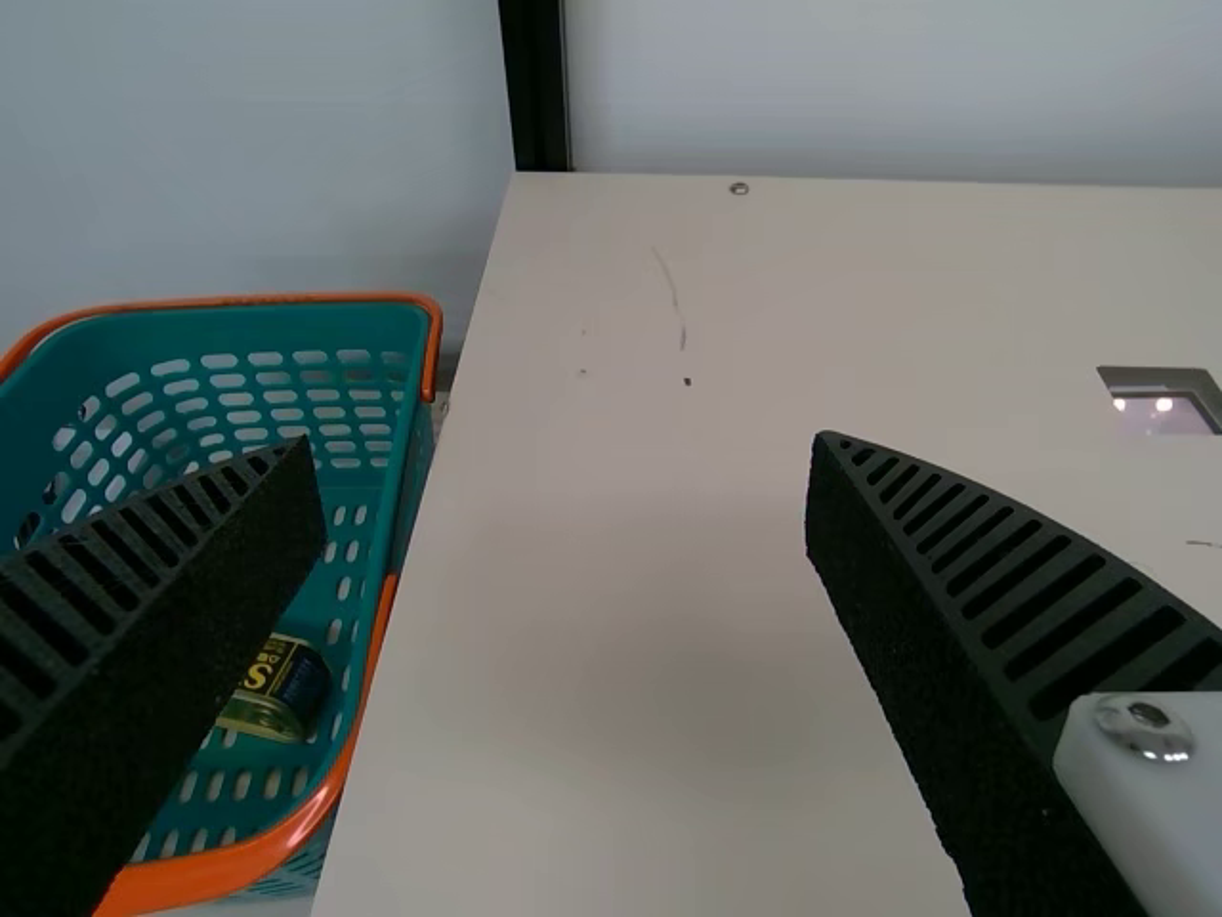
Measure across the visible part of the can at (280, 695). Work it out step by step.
Physical size ≈ 6.9 cm
Opposite edges: (257, 735), (310, 646)
Size in the image = sqrt((310 - 257)^2 + (735 - 646)^2) = 104 px
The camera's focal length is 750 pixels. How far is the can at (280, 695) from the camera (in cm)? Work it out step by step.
Distance = focal length * physical size / size in the image = 750 * 6.9 / 104 = 49.8 cm
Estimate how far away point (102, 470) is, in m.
0.538
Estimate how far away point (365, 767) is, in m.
0.274
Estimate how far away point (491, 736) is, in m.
0.283
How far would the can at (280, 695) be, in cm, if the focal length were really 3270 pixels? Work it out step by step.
Distance = focal length * physical size / size in the image = 3270 * 6.9 / 104 = 217.0 cm
